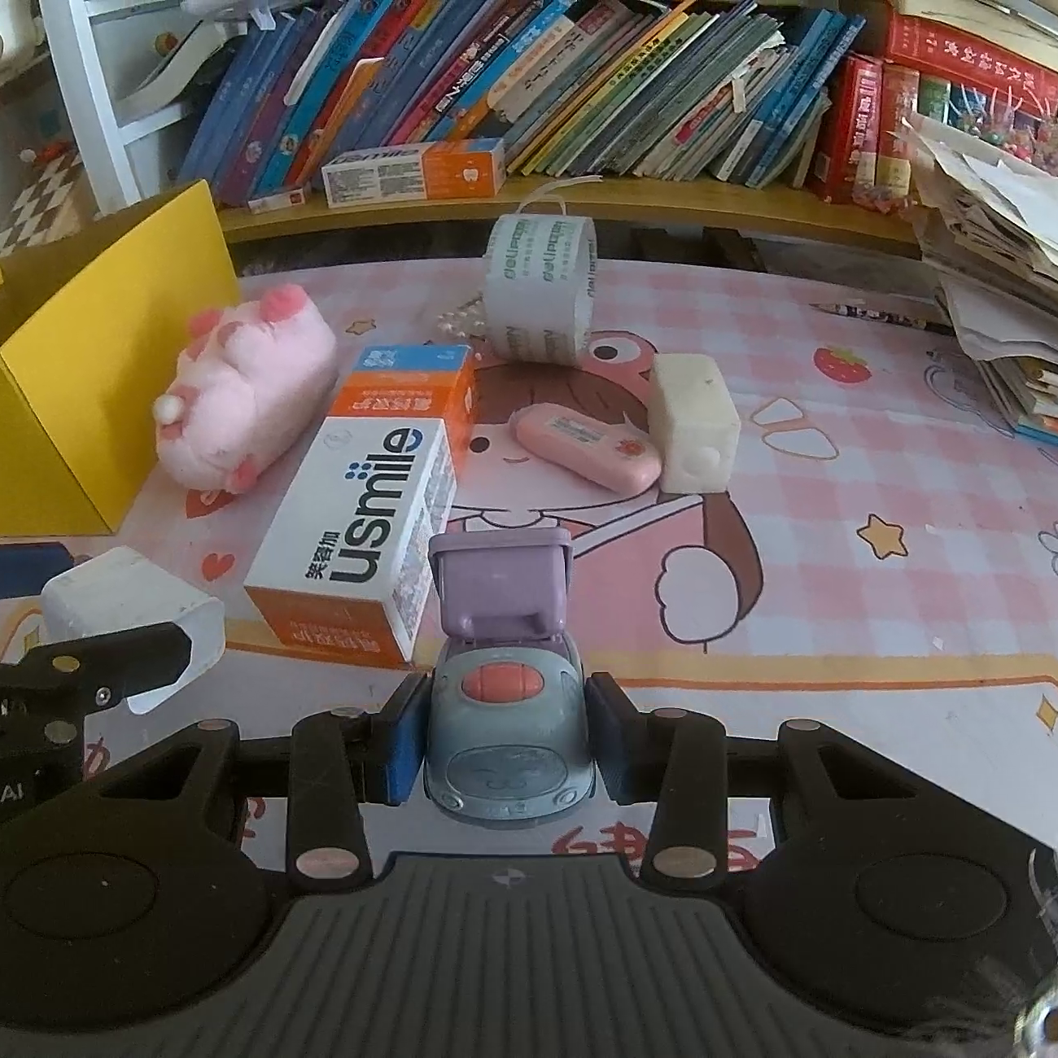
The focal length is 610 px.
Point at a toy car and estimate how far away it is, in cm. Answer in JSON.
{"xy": [508, 733], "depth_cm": 11.5}
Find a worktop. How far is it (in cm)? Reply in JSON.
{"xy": [891, 587], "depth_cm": 21.8}
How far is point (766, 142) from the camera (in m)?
0.400
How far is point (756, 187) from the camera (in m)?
0.433
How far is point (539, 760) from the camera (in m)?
0.115
